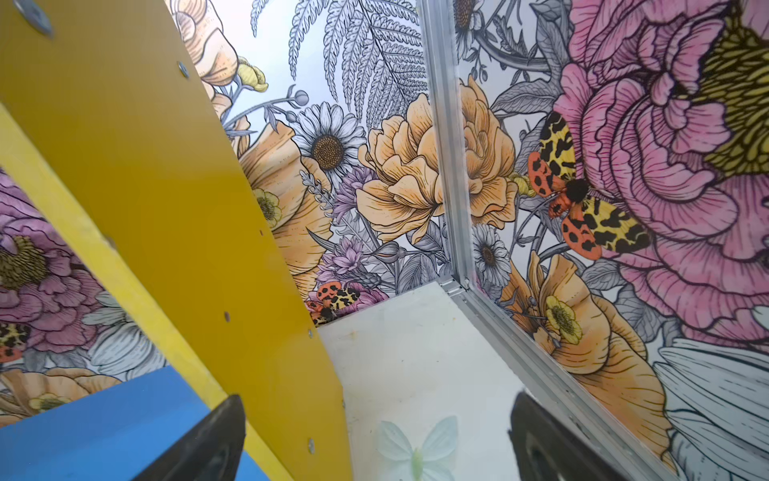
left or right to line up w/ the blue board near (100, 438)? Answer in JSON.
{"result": "left"}
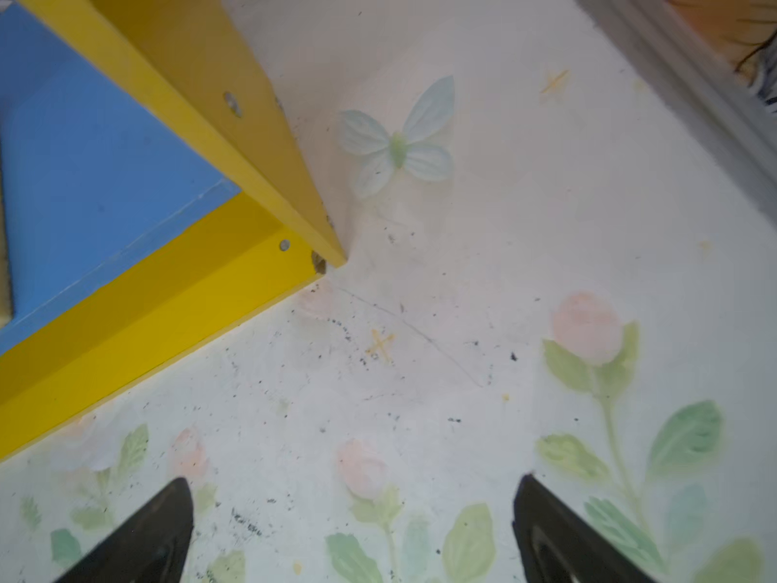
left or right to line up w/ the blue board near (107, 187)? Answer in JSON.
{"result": "left"}
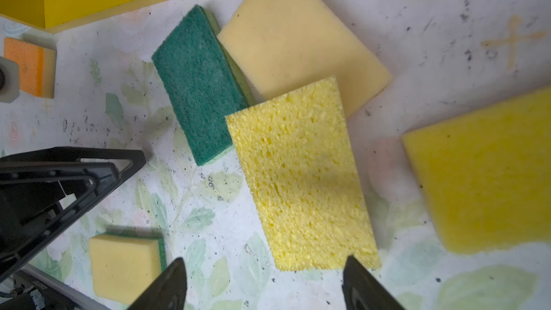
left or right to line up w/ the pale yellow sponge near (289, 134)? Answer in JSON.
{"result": "right"}
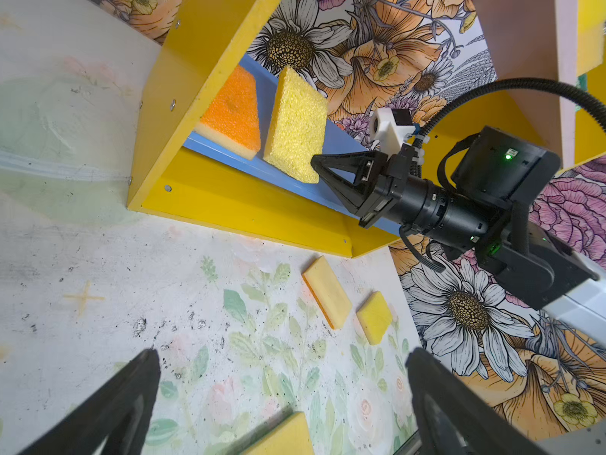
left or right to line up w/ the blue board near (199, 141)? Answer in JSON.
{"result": "left"}
